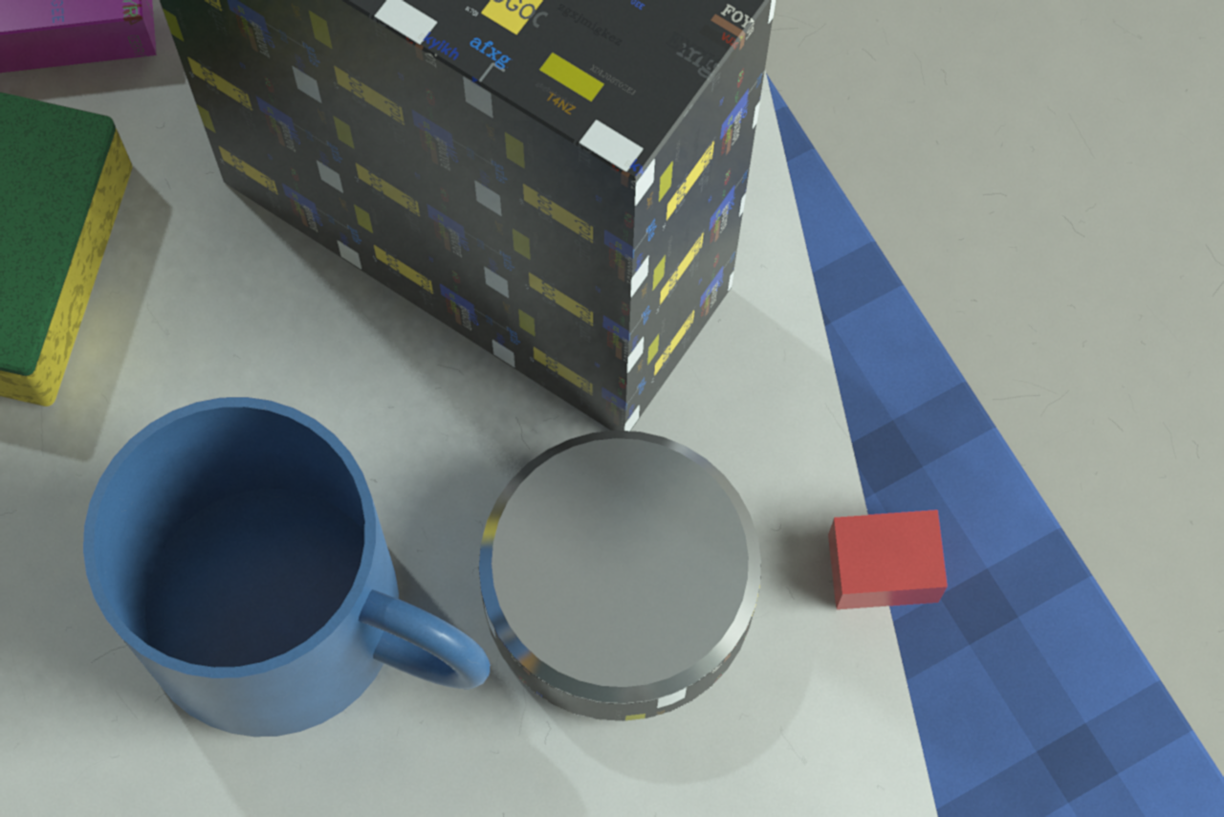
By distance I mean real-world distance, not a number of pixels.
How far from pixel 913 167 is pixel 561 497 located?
1.02 m

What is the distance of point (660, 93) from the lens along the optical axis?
57.1 cm

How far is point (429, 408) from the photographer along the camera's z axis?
2.479ft

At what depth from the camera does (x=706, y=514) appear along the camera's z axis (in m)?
0.71

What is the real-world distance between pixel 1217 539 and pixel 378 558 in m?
1.05

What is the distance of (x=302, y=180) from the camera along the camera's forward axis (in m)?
0.72

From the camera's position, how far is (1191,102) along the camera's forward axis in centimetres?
170.6

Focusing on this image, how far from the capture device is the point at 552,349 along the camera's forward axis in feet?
2.35

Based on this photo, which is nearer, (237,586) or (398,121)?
(398,121)

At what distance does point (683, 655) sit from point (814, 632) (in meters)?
0.06

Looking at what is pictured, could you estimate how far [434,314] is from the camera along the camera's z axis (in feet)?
2.50

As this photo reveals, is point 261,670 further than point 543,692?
No

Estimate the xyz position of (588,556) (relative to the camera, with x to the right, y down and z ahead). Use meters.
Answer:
(-0.007, 0.044, 0.704)

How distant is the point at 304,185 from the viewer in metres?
0.73

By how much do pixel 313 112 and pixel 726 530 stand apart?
174 mm

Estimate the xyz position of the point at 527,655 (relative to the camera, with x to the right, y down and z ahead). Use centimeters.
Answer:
(-2.5, 7.3, 69.5)

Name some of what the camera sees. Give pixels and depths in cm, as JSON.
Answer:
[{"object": "can", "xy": [619, 575], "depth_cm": 70.2}]

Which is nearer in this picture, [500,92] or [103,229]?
[500,92]
